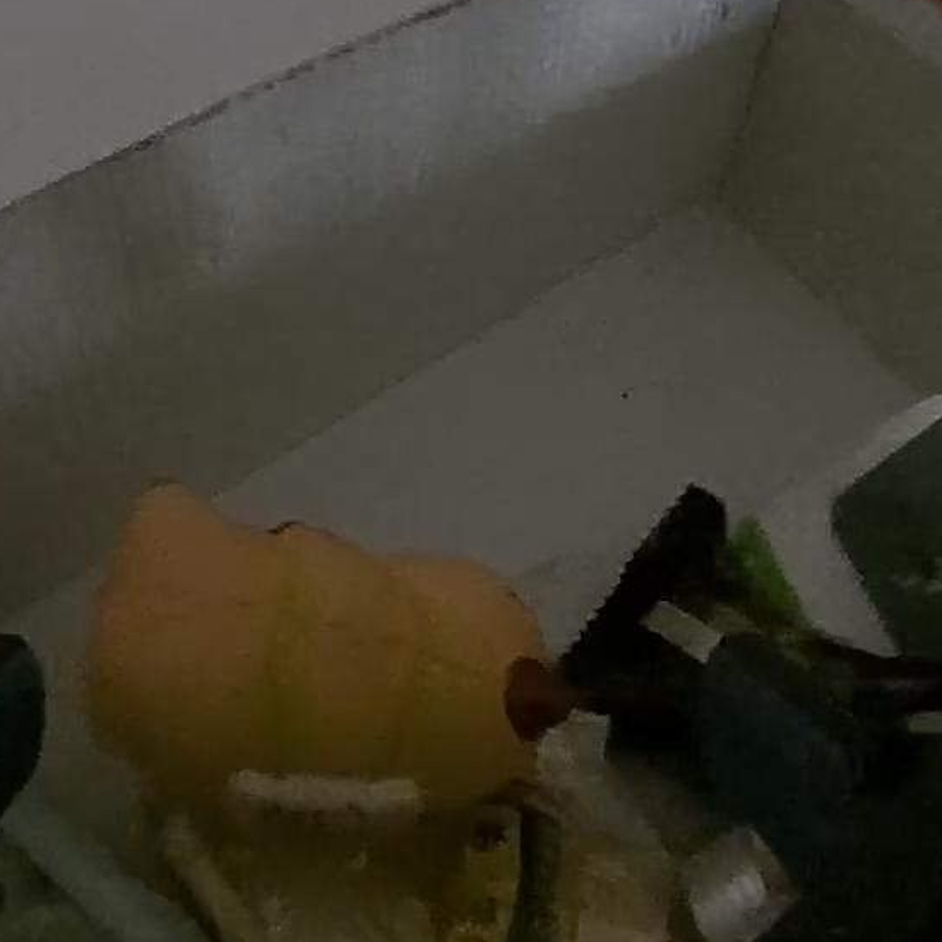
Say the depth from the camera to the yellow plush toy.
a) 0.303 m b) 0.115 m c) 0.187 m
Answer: c) 0.187 m
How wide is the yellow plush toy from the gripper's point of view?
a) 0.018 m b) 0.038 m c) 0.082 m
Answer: b) 0.038 m
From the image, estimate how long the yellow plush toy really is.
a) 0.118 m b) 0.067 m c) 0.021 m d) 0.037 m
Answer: b) 0.067 m
